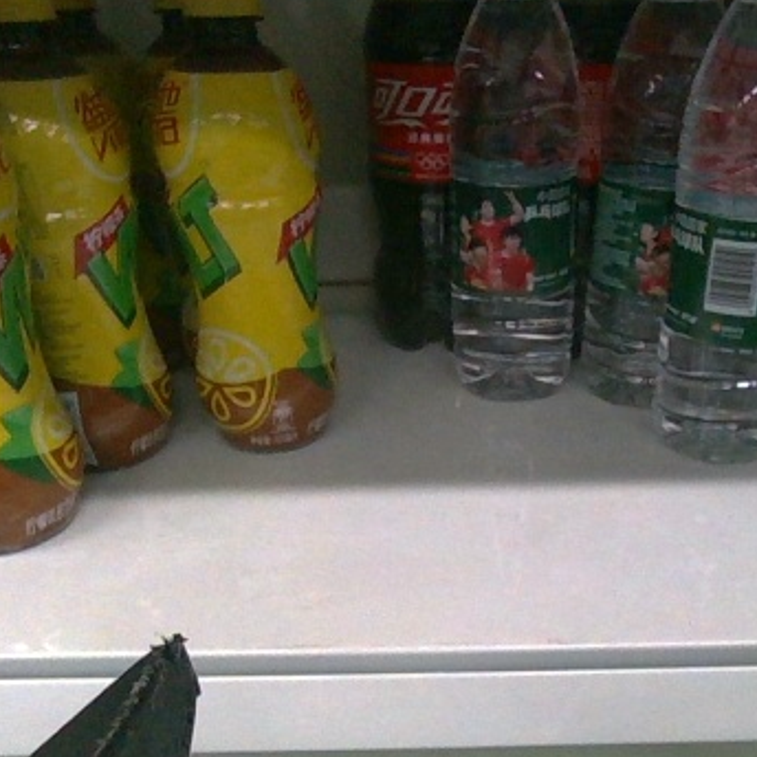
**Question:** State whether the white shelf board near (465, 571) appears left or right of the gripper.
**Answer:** Left.

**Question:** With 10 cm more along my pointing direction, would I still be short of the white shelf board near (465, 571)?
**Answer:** Yes.

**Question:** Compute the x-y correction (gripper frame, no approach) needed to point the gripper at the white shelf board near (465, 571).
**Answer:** Left: 1.0 cm and down: 13.9 cm.

